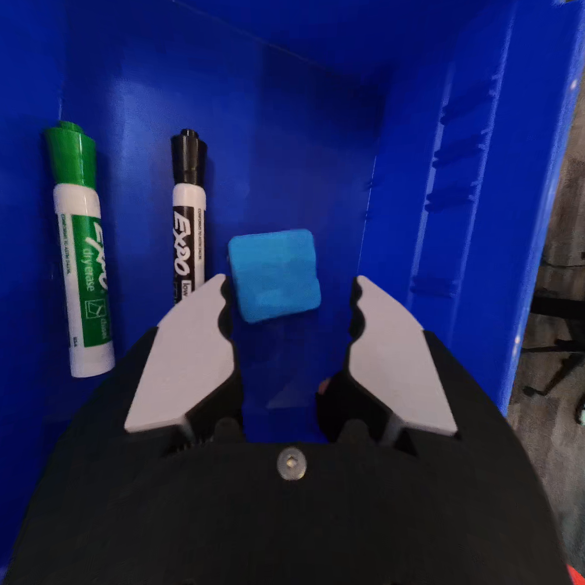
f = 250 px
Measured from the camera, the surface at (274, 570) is 3.7 cm away.
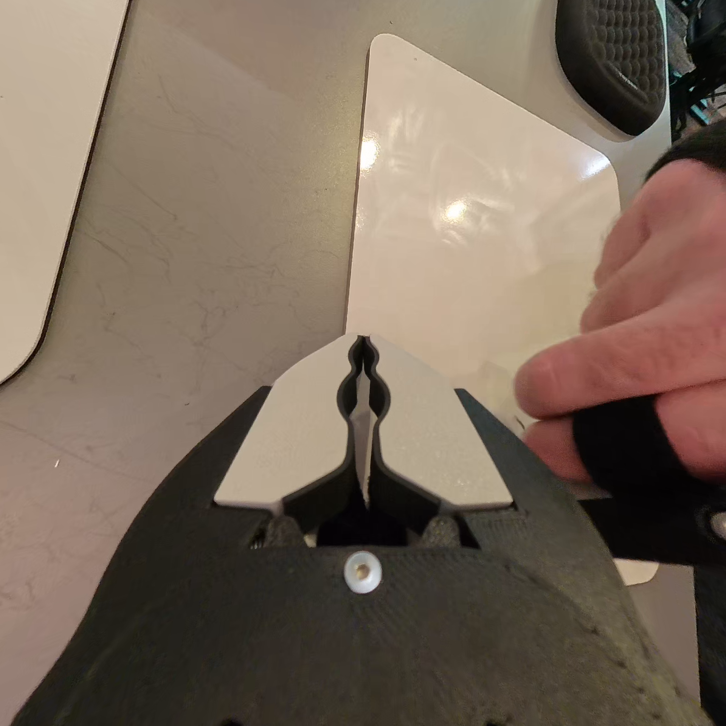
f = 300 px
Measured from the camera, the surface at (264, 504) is 6.3 cm away.
